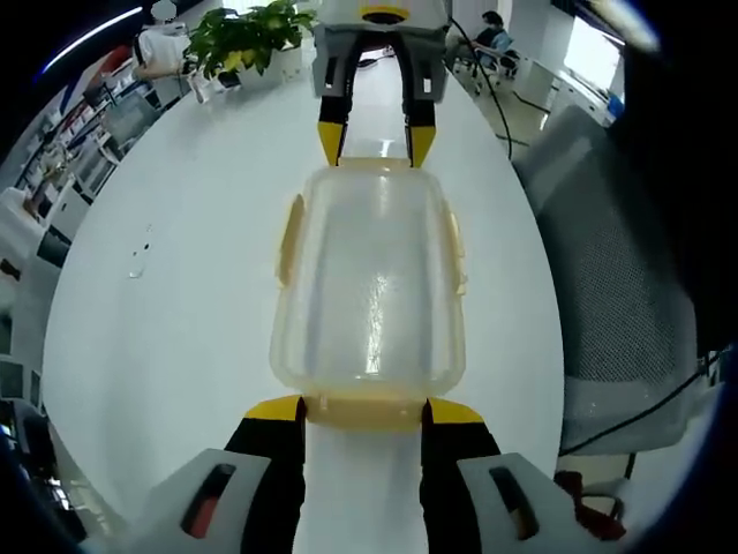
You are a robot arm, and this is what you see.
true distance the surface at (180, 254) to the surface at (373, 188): 27.0 centimeters
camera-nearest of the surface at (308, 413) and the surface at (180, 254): the surface at (308, 413)
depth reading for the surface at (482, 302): 22.7 centimeters
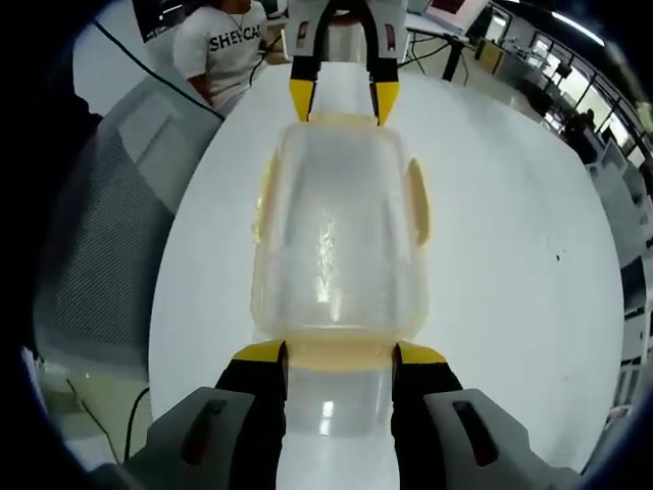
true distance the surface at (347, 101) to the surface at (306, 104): 21.4 centimeters
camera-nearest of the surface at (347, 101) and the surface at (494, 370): the surface at (494, 370)
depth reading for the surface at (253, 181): 24.7 centimeters
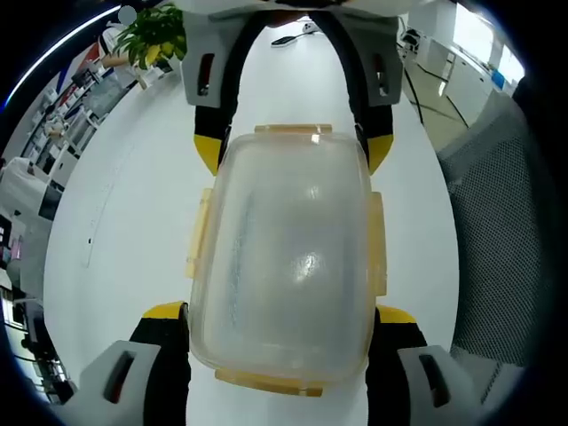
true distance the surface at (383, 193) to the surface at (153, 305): 29.1 centimeters
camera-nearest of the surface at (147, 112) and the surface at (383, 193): the surface at (383, 193)
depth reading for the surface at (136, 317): 16.1 centimeters
